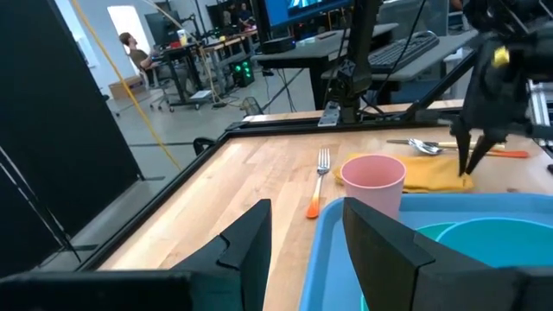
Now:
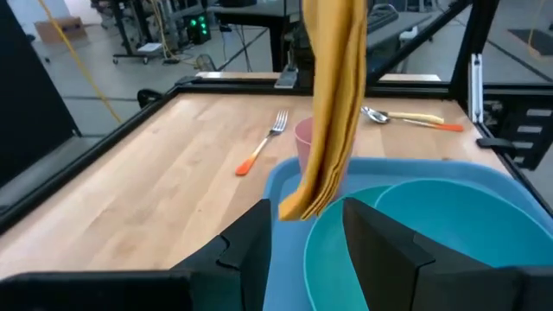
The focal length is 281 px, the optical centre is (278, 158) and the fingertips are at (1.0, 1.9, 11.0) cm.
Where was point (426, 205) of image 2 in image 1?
[494, 246]
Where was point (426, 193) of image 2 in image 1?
[492, 234]
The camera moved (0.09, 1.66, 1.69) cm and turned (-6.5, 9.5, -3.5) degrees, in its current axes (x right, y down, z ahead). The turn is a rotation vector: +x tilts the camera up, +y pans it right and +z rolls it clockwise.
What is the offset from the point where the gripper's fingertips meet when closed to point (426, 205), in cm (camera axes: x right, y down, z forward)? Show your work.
Same point in image 1: (494, 246)
Lens distortion: small, but there's too little parallax to triangulate reliably
Estimated depth: about 31.7 cm
Right of the camera = (x - centre x) * depth / focal length = (426 - 278) * 31.7 / 281 = 16.7 cm
Down from the camera = (y - centre y) * depth / focal length = (205 - 158) * 31.7 / 281 = 5.3 cm
Offset = (right, down, depth) - fingertips = (16.7, 5.3, 31.7) - (1.0, 1.9, 11.0) = (15.7, 3.4, 20.7) cm
Would the fingertips close on that exact spot? no
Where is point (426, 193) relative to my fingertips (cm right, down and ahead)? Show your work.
Same point in image 1: (492, 234)
Lens distortion: small
Without the rotation = (492, 234) rotated by (6.5, -9.5, 3.5) degrees = (419, 205)
Parallax in y = 205 - 193 = 12 px
Pixels from centre = 205 - 158 = 47 px
Depth = (focal length * move down - pixels from centre * move ahead) / parallax = (281 * 1.66 - 47 * 1.69) / 12 = (466.46 - 79.43) / 12 = 387.03 / 12 = 32.3 cm
Right of the camera: about 17.2 cm
Down from the camera: about 4.1 cm
Offset = (right, down, depth) - fingertips = (17.2, 4.1, 32.3) - (1.0, 1.9, 11.0) = (16.2, 2.2, 21.3) cm
Would the fingertips close on that exact spot? no
